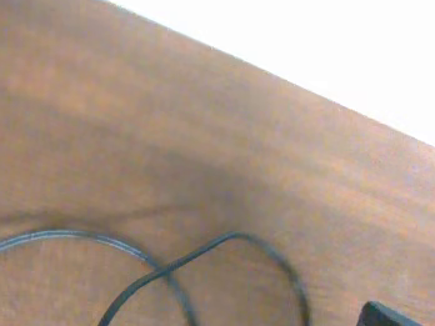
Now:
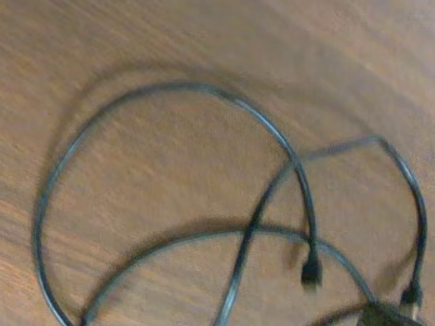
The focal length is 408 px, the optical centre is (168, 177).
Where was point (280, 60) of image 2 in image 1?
[133, 175]
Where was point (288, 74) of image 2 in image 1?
[143, 186]
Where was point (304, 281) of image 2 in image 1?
out of view
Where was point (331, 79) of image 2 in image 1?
[187, 181]
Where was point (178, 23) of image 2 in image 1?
[25, 162]
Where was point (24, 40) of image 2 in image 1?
out of view
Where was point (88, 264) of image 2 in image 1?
out of view
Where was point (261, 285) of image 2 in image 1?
out of view
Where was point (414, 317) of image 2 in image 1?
out of view
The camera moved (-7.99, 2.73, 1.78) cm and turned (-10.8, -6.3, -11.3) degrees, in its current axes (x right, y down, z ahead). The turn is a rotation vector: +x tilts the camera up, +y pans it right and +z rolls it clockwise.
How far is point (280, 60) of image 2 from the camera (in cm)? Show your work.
Same point in image 1: (133, 175)
Lens distortion: small
Without the rotation = (133, 175) rotated by (10.8, 6.3, 11.3) degrees = (186, 95)
Parallax in x = 186 − 280 = -94 px
Pixels from centre = 186 − 168 = 18 px
Depth = (focal length × move right − pixels from centre × move ahead) ÷ parallax = (408 × (-7.99) − 18 × 1.78) ÷ (-94) = (-3259.92 − 32.04) ÷ (-94) = -3291.96 ÷ (-94) = 35.0 cm
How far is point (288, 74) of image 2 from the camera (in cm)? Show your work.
Same point in image 1: (143, 186)
Lens distortion: small
Without the rotation = (143, 186) rotated by (10.8, 6.3, 11.3) degrees = (194, 108)
Parallax in x = 194 − 288 = -94 px
Pixels from centre = 194 − 168 = 26 px
Depth = (focal length × move right − pixels from centre × move ahead) ÷ parallax = (408 × (-7.99) − 26 × 1.78) ÷ (-94) = (-3259.92 − 46.28) ÷ (-94) = -3306.2 ÷ (-94) = 35.2 cm
